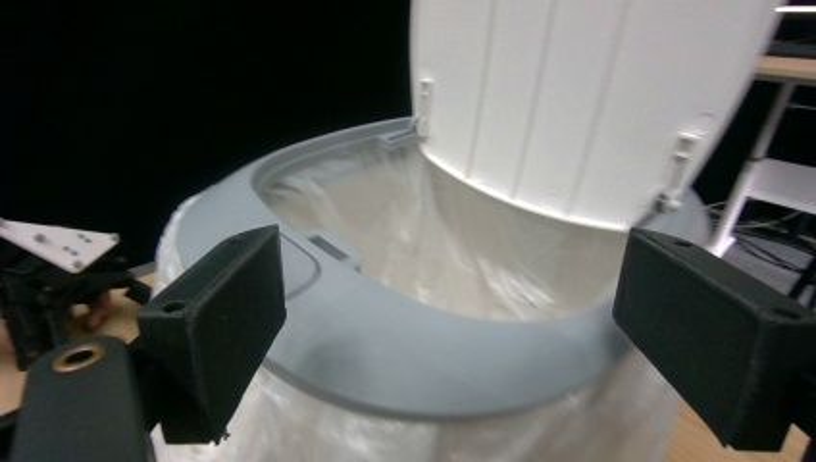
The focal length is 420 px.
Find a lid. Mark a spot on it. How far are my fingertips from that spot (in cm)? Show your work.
Where the fingertips would meet: pixel (440, 255), depth ≈ 11.2 cm
Lid: pixel (576, 91), depth ≈ 19.3 cm
Ahead = object depth − fingertip depth = 19.3 − 11.2 = 8.1 cm
Right of the fingertips ≈ 6.9 cm
Down from the fingertips ≈ -7.1 cm
Straight-line distance = √(ahead² + right² + down²) = √(8.1² + 6.9² + (-7.1)²) = 12.8 cm
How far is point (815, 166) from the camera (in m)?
1.50
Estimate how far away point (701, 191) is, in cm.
189.1
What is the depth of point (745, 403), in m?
0.06
